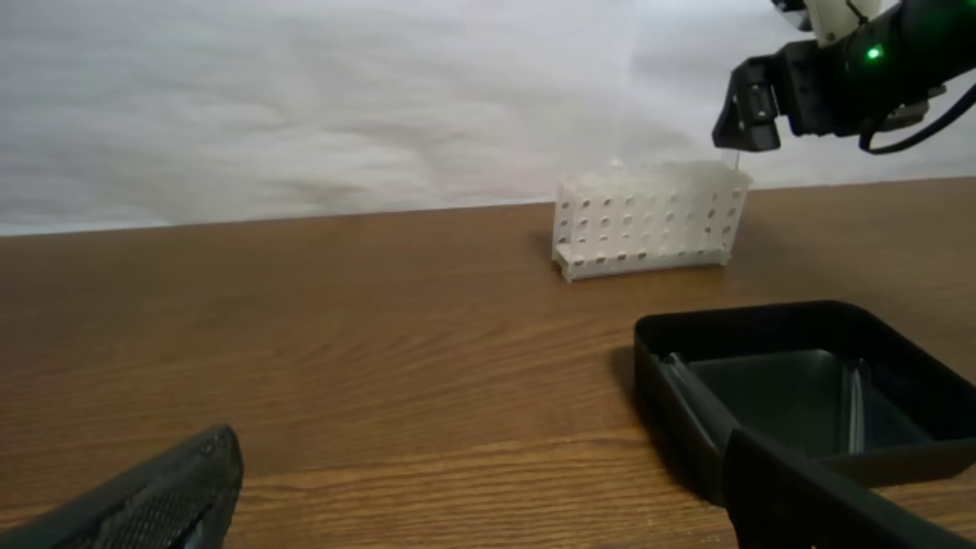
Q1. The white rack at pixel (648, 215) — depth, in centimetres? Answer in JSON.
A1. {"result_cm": 46.2}

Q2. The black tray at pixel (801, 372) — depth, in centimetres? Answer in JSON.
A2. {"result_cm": 36.5}

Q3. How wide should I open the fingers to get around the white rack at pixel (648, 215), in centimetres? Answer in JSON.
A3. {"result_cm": 10.1}

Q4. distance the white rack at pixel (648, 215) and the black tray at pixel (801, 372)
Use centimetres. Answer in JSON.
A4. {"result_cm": 18.0}

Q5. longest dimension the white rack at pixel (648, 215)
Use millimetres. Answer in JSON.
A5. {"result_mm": 184}

